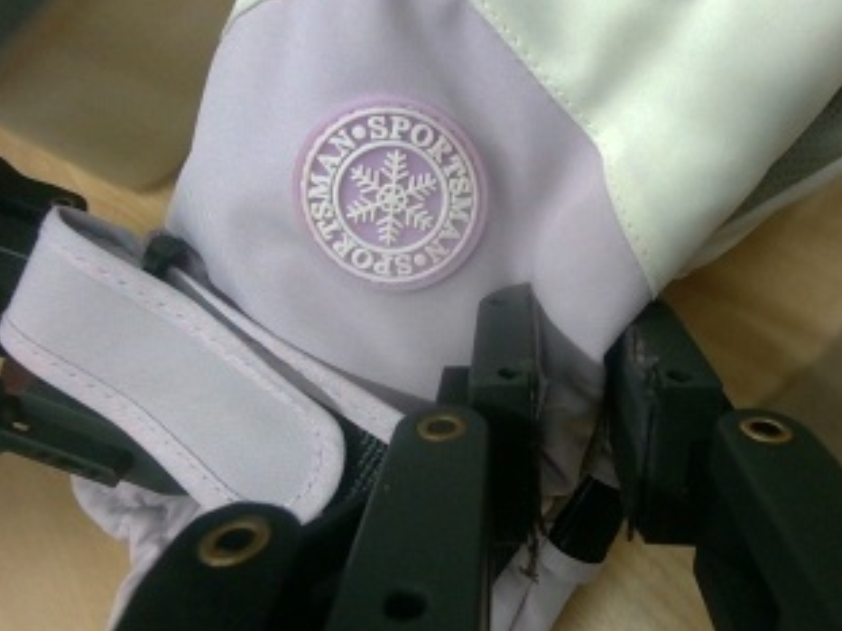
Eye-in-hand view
[request] Would you mind estimating how wide the round lilac rubber badge is? I need it in cm.
[reply] Side to side, the width of the round lilac rubber badge is about 2.9 centimeters.
